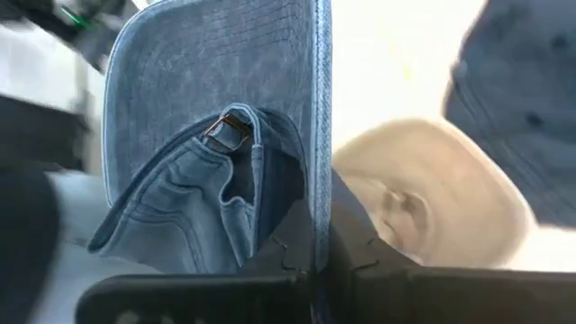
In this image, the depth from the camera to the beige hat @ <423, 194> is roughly 0.259 metres.
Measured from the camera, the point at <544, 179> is 0.211 metres away.
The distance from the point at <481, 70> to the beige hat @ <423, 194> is 0.115 metres.
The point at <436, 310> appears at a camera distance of 0.036 metres.
